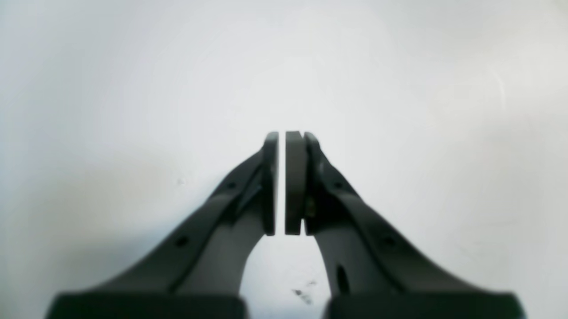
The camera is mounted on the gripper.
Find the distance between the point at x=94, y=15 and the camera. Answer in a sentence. I'd estimate 0.210 m.
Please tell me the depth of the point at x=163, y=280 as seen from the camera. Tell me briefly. Maybe 0.050 m.
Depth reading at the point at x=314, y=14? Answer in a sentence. Its depth is about 0.163 m.
